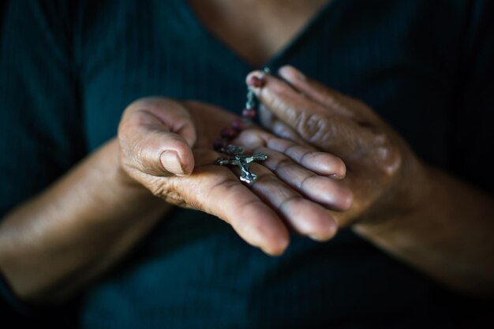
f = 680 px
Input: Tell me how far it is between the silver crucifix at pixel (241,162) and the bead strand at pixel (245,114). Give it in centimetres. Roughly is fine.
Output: about 8 centimetres
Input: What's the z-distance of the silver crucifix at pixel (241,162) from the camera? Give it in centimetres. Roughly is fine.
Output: about 33 centimetres
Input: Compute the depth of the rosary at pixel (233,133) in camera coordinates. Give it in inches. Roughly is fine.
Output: about 15 inches
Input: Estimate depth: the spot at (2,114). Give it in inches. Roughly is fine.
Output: about 17 inches
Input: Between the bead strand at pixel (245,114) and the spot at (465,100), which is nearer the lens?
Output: the bead strand at pixel (245,114)
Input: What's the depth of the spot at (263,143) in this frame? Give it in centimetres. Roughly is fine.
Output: about 37 centimetres
